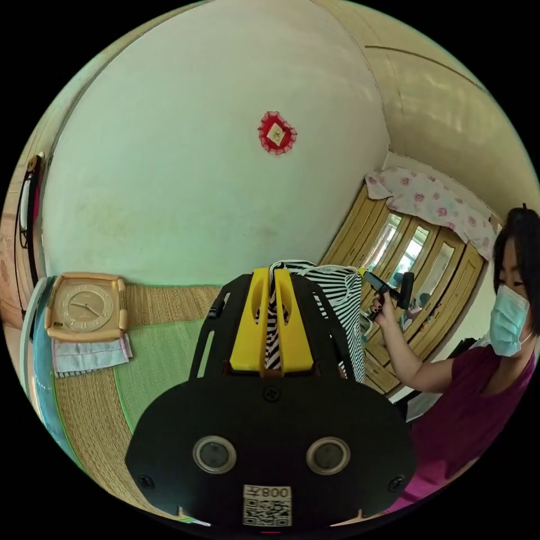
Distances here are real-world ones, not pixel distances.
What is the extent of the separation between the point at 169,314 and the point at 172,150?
0.762m

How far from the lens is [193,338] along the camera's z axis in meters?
0.647

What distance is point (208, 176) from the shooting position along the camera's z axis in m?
0.645

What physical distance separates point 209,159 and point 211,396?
0.851 m

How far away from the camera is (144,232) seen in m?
0.580

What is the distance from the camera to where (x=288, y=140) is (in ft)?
2.481

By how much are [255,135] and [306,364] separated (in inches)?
38.10

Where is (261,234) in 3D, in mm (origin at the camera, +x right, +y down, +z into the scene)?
(-83, -288, 1104)

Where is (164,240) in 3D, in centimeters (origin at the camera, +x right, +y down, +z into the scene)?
(-54.9, -17.3, 67.9)

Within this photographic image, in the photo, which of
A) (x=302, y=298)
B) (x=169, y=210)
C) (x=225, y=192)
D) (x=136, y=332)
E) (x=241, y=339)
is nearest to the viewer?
(x=241, y=339)

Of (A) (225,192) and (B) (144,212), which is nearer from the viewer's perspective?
(B) (144,212)

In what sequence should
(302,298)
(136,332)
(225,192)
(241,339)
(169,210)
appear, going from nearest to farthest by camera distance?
1. (241,339)
2. (302,298)
3. (136,332)
4. (169,210)
5. (225,192)

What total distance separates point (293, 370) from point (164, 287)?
3.171 ft

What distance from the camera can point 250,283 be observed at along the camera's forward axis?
4.11 inches

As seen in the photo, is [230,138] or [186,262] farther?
[186,262]

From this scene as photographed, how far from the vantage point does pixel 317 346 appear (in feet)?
0.223

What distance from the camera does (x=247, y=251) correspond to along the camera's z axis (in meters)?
1.116

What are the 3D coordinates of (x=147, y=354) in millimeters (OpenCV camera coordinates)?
(-489, 312, 450)

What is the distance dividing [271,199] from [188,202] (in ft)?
1.751

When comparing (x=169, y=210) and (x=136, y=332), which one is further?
(x=169, y=210)

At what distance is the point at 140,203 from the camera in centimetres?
50.4

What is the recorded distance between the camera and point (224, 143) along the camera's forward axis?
22.90 inches

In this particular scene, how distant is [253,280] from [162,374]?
628 mm
